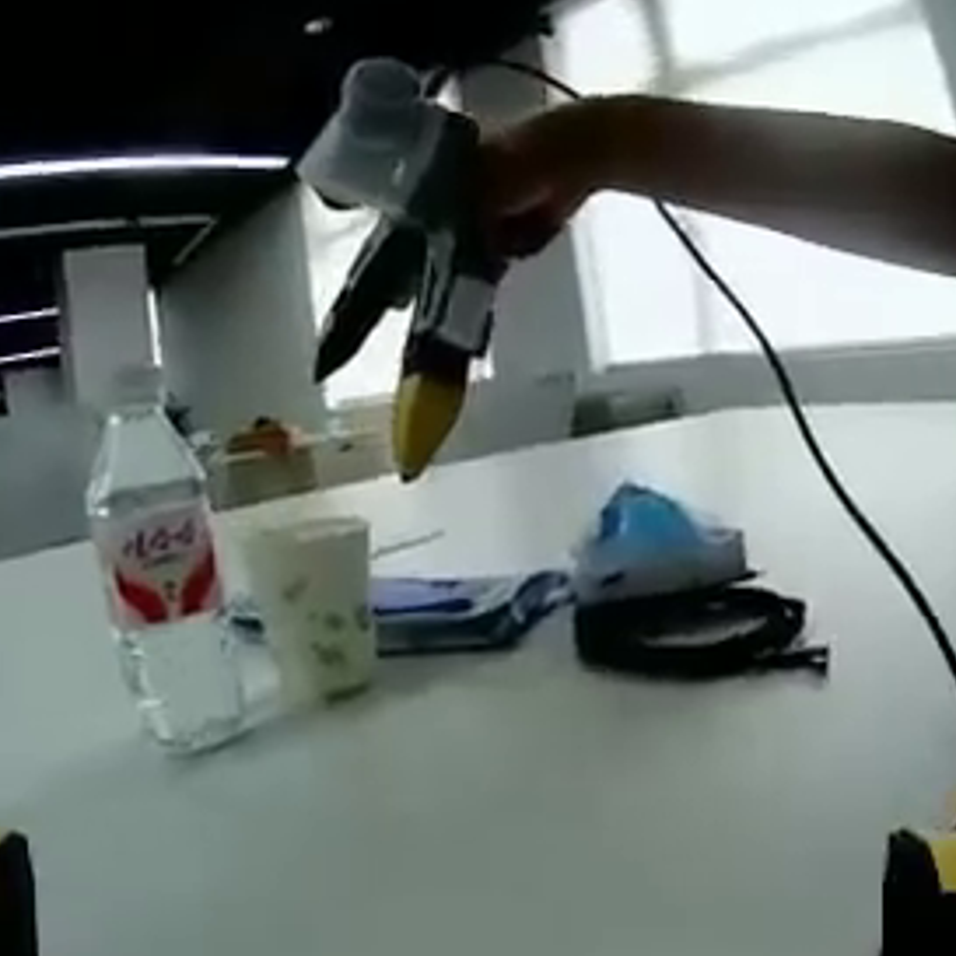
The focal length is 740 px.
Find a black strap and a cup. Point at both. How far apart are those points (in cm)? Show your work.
Black strap: pixel (642, 639), depth ≈ 37.0 cm
Cup: pixel (316, 562), depth ≈ 35.2 cm
Gap across the image ≈ 16.7 cm
Depth gap = 37.0 - 35.2 = 1.8 cm
Distance = √(gap across the image² + depth gap²) = √(16.7² + 1.8²) = 16.8 cm
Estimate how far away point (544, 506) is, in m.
0.86
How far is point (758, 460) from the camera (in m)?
1.00
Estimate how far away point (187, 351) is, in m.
6.69
